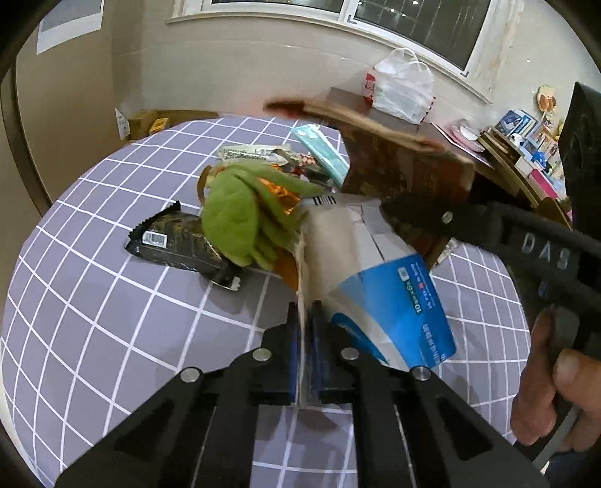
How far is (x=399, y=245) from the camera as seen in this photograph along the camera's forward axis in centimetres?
11.4

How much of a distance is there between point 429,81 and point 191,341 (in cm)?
94.2

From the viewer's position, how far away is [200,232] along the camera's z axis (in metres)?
0.134

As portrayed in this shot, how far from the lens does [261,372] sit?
0.228 ft

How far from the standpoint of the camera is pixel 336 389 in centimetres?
6.3

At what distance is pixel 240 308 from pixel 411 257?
0.329 feet

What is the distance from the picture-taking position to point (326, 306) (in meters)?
0.108

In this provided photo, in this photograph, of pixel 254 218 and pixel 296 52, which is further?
pixel 296 52

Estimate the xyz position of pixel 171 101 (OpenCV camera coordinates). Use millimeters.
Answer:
(-694, -792, 884)

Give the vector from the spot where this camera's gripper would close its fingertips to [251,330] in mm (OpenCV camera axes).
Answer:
(-29, 11, -6)

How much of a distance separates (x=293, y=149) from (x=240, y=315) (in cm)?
20.3

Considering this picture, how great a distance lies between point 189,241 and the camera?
132mm

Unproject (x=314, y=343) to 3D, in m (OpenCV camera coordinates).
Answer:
(0.005, 0.036, 0.085)

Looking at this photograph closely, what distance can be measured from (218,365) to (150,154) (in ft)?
0.750

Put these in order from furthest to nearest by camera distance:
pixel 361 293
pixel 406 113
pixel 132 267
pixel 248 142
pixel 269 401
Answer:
pixel 406 113, pixel 248 142, pixel 132 267, pixel 361 293, pixel 269 401

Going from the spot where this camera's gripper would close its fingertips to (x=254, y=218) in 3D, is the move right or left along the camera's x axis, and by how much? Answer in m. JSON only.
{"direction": "left", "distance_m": 0.025}

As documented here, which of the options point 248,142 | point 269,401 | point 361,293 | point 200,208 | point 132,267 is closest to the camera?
point 269,401

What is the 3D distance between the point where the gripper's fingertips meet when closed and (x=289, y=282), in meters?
0.023

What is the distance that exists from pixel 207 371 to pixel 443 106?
50.56 inches

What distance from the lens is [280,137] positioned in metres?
0.266

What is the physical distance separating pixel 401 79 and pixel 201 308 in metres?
0.898

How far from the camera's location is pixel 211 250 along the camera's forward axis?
0.130 m

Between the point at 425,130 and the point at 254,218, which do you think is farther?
the point at 425,130

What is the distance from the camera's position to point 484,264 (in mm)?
213

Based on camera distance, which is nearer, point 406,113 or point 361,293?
point 361,293

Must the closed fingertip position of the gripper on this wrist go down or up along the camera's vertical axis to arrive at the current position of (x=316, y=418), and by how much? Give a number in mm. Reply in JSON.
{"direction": "down", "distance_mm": 56}

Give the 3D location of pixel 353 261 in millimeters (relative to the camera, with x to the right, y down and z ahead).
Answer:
(24, 5, 108)
